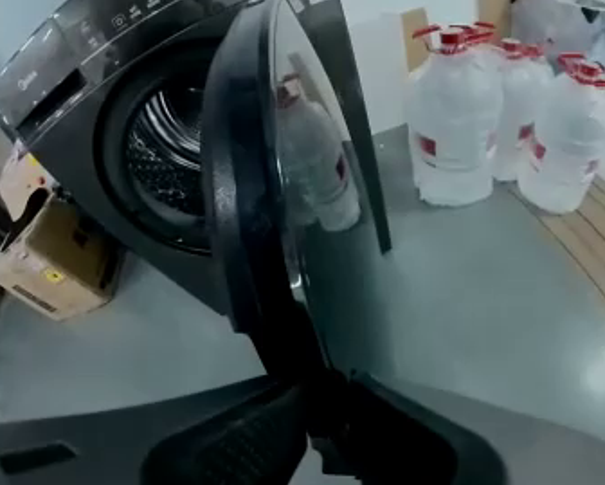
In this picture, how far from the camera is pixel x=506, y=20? About 973 mm.
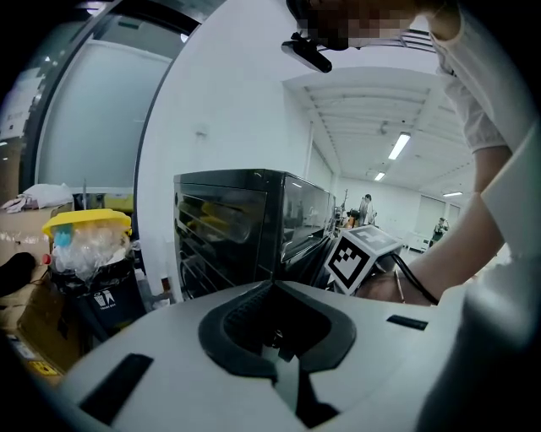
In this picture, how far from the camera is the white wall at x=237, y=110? About 907 mm.
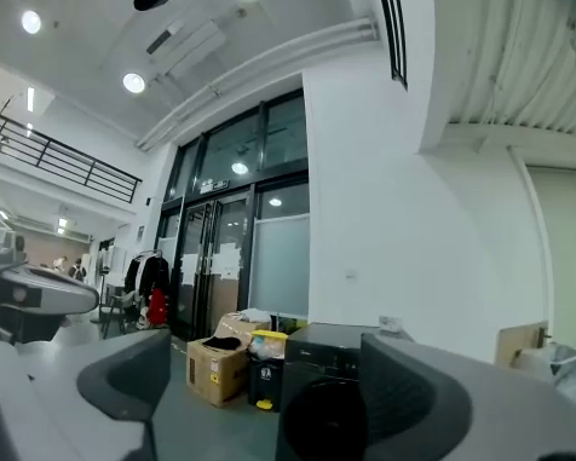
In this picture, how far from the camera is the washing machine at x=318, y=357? About 680 mm.
